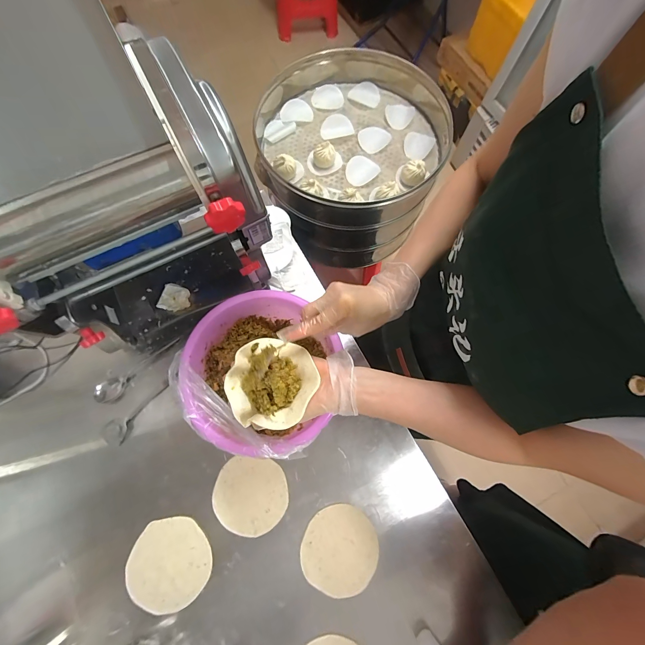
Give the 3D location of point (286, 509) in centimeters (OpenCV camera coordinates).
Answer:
(-6.4, 33.0, 53.6)

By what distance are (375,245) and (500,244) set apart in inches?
26.39

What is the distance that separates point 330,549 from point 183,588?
0.25m

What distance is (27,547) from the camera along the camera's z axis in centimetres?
61.8

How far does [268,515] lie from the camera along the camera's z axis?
1.752 feet

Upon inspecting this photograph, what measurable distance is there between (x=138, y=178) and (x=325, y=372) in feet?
1.04

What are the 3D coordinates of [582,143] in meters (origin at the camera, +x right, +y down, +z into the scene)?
(0.167, -0.115, 0.195)

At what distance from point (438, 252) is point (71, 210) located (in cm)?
43.9

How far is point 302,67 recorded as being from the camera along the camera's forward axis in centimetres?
85.1

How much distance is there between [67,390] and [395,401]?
2.697 ft

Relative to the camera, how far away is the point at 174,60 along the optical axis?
354 millimetres

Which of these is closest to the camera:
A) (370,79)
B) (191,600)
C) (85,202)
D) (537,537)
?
(85,202)

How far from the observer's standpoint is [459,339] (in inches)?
12.92

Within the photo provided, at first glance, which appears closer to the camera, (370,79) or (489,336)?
(489,336)

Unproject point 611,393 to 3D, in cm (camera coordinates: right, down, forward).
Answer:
(18.5, 4.6, 19.5)

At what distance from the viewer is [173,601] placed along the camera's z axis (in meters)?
0.49

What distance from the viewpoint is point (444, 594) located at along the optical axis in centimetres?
50.9

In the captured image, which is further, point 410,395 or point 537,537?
point 537,537

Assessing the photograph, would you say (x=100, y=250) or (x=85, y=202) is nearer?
(x=85, y=202)

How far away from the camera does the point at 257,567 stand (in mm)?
518

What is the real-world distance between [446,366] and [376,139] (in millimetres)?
735

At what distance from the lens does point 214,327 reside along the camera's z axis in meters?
0.55

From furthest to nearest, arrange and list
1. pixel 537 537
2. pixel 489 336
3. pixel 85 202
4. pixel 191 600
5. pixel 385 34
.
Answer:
pixel 385 34, pixel 537 537, pixel 191 600, pixel 85 202, pixel 489 336
